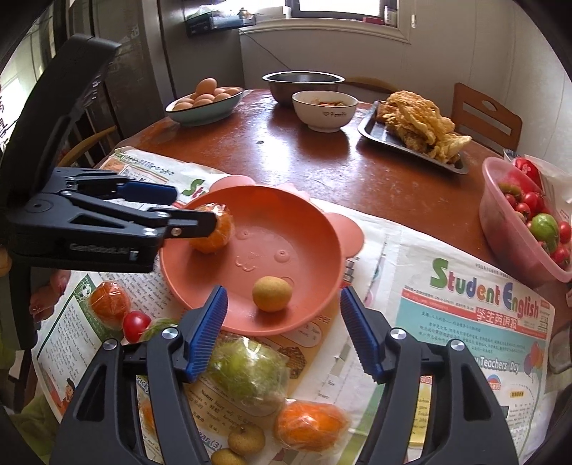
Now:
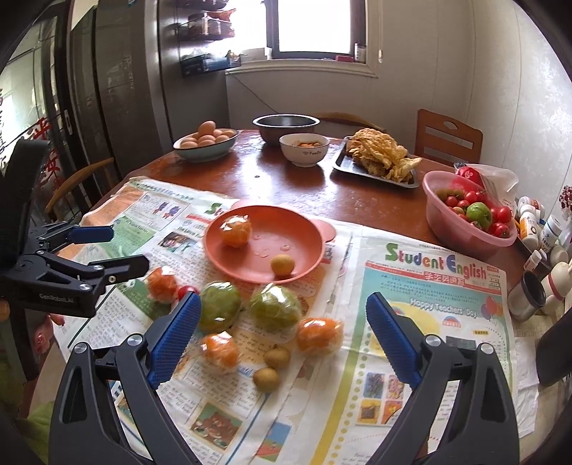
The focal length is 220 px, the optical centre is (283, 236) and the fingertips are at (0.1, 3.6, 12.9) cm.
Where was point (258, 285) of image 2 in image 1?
[224, 334]
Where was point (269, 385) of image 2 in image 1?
out of view
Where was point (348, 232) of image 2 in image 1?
[380, 234]
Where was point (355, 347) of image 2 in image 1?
[364, 429]
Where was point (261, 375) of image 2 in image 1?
[220, 461]
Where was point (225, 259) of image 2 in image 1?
[188, 274]
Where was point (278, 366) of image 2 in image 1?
[245, 455]
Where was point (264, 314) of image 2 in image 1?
[230, 383]
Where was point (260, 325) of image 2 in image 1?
[228, 388]
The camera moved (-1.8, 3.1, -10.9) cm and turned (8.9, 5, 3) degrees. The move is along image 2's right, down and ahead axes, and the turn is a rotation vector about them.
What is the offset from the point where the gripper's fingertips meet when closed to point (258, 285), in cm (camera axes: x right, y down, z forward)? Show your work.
In image 1: (224, 334)
Lens distortion: large, but it has little effect on this depth
Without the rotation = (224, 334) rotated by (-8.9, -5, -3) degrees = (203, 386)
Parallax in y = 386 − 285 = 101 px
Pixels from centre = 386 − 236 = 150 px
Depth = (focal length × move down − pixels from centre × move ahead) ÷ parallax = (220 × 3.1 − 150 × (-10.9)) ÷ 101 = (682 − (-1635)) ÷ 101 = 2317 ÷ 101 = 22.9 cm
Right of the camera ≈ -2.7 cm
Down from the camera ≈ 5.3 cm
Offset = (right, down, depth) − fingertips = (-2.7, 5.3, 22.9) − (0.1, 3.6, 12.9) = (-2.8, 1.7, 10.0) cm
Would closing now pinch that exact spot? no
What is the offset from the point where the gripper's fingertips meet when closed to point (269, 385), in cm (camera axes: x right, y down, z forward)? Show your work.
In image 1: out of view, so can't triangulate
Depth by eye ≈ 15.2 cm
Right of the camera ≈ -1.2 cm
Down from the camera ≈ 12.4 cm
Offset = (right, down, depth) − fingertips = (-1.2, 12.4, 15.2) − (0.1, 3.6, 12.9) = (-1.3, 8.8, 2.3) cm
Would closing now pinch that exact spot? no
